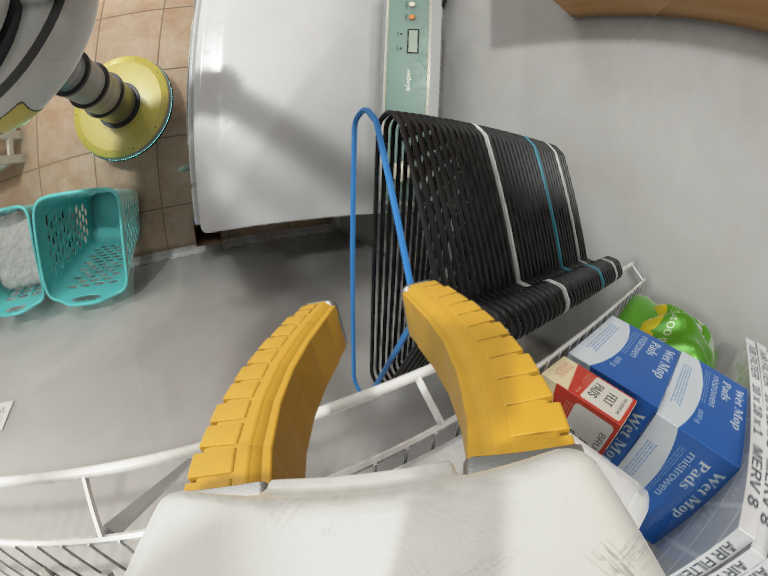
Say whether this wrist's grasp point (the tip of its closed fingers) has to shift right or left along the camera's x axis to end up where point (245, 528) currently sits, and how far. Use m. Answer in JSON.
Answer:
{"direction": "left", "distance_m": 0.016}

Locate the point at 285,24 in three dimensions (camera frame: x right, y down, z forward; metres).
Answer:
(-0.245, -0.655, 0.573)

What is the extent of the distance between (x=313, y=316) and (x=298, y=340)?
0.85 inches

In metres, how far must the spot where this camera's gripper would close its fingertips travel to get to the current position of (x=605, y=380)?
0.275

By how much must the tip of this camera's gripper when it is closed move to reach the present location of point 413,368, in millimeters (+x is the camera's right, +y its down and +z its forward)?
(48, 101, 283)

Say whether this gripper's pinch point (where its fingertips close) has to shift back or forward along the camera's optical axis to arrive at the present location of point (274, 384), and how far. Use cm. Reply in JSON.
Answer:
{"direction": "back", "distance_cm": 6.9}

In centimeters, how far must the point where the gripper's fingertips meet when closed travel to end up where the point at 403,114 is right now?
27.6

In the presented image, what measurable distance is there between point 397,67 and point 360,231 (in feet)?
3.073

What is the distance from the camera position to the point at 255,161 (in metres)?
0.698

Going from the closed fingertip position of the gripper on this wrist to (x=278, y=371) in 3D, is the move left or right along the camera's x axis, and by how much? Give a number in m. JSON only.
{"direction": "left", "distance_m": 0.032}

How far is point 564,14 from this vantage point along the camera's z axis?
0.481 m

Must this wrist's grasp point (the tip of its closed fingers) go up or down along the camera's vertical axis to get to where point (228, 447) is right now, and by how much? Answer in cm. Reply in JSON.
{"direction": "down", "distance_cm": 2.6}

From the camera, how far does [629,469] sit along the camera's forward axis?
0.242 metres

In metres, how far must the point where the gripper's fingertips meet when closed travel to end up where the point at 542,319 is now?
0.226

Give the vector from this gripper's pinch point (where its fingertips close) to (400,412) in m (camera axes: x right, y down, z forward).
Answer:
(0.038, 0.225, 0.416)

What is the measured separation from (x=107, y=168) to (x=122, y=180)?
4.30 inches

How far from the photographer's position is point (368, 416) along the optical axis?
0.571 metres

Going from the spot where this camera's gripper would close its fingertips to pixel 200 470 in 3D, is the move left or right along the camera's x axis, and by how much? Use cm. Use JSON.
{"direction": "left", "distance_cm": 4.0}

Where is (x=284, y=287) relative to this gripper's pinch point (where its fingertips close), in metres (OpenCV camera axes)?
(-0.341, -0.018, 0.905)

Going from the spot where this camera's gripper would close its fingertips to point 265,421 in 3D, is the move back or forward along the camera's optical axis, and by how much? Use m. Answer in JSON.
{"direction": "back", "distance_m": 0.086}
